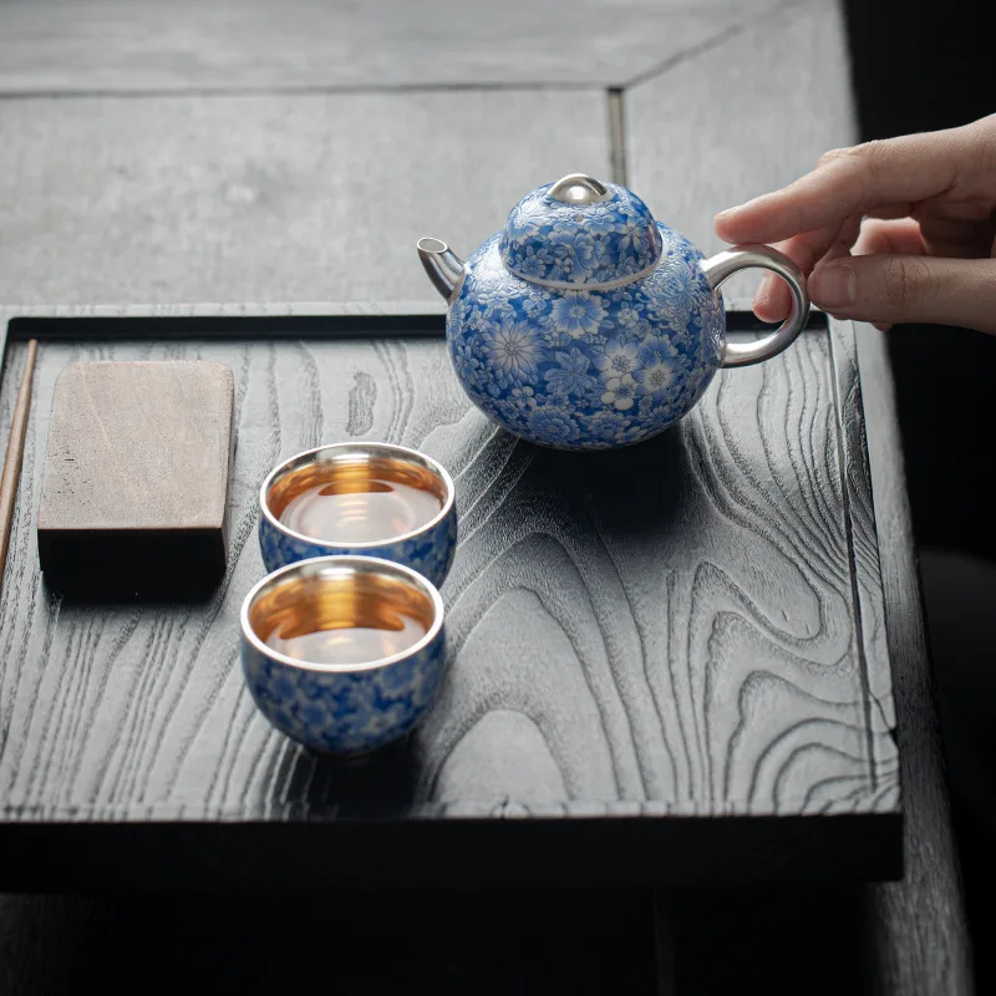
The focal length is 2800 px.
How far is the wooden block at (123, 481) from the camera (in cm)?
92.5
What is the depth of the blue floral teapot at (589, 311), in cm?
92.8
